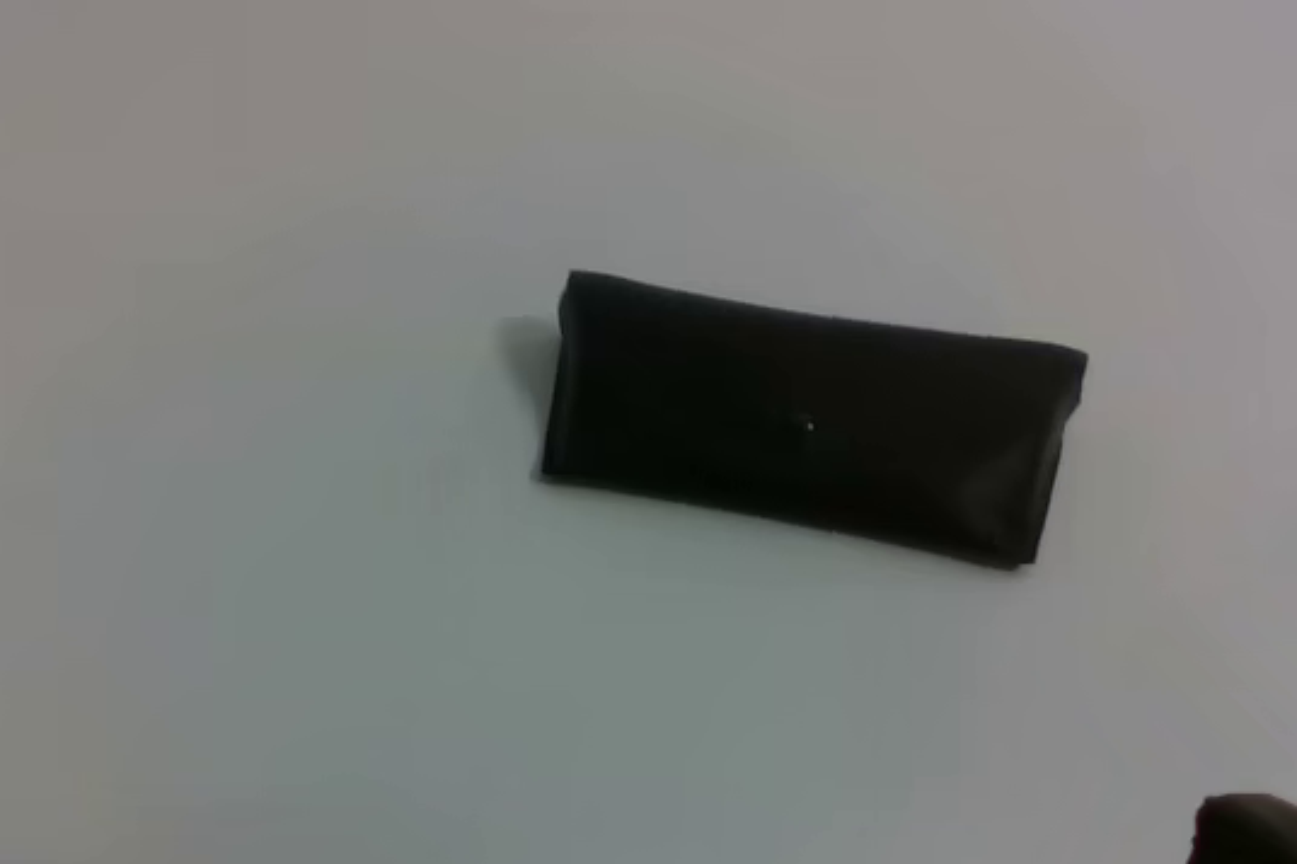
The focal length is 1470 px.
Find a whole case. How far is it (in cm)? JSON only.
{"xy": [811, 448], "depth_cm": 47.7}
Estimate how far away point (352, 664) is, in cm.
45.9
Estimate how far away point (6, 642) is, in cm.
46.4
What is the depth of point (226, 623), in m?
0.467
